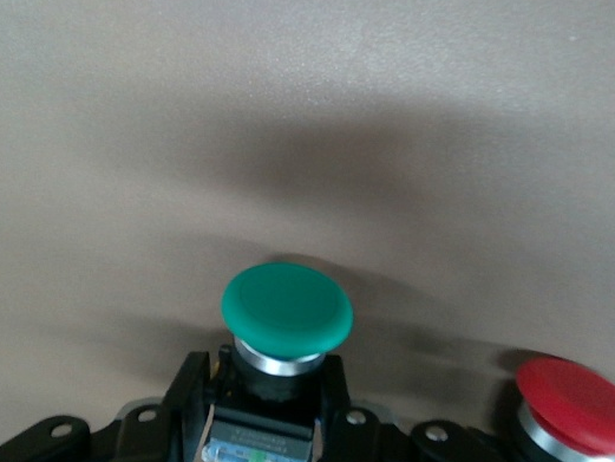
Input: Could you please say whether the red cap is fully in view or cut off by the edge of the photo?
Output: Cut off by the edge
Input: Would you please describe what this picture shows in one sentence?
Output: A green round button and a partly visible red one, each with a silver ring, are seen near black mechanical parts at the bottom of the photo, against a plain greyish-beige surface with soft shadows.
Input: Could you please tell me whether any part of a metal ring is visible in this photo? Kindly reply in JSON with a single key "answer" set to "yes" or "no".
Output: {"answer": "yes"}
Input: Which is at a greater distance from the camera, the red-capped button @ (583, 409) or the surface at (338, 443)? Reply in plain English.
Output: Seen from the camera, of the red-capped button @ (583, 409) and the surface at (338, 443) the further one is the red-capped button @ (583, 409).
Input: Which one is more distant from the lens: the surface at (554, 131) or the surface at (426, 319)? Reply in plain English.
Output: Of the surface at (554, 131) and the surface at (426, 319), the more remote from the camera is the surface at (426, 319).
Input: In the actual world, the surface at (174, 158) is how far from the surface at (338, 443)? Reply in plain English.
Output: Measured in 3D, the distance from the surface at (174, 158) to the surface at (338, 443) is 0.108 m.
